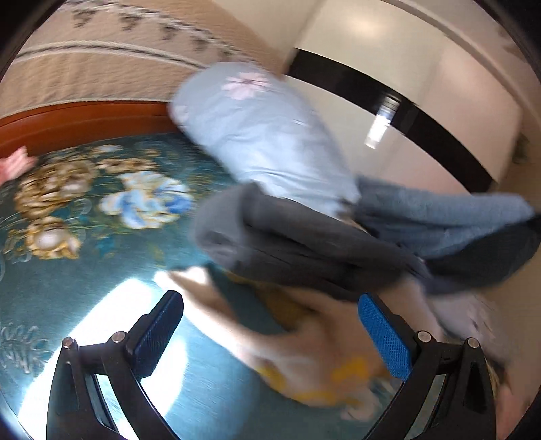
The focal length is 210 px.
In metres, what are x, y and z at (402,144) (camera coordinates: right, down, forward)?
(1.004, -0.650, 1.232)

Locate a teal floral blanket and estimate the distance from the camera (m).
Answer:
(112, 281), 0.203 m

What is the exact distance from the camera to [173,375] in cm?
15.7

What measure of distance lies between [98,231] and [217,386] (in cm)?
27.6

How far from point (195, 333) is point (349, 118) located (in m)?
1.64

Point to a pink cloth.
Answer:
(14, 166)

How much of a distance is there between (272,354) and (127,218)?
30.6cm

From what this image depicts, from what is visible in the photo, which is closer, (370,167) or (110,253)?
(110,253)

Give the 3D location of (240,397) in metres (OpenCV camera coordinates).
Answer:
(-0.030, 0.175, 0.164)

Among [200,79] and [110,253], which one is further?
[200,79]

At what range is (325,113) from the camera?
1383 millimetres

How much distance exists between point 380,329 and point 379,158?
160.2 centimetres

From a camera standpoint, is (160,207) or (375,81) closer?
(160,207)

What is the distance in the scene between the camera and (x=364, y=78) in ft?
3.77

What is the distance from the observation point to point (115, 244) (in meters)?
0.25

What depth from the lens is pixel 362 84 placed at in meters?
1.18

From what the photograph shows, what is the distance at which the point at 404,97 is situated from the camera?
107.7 cm

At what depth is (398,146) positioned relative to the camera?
4.108 ft

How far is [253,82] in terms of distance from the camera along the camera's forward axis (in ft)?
1.84
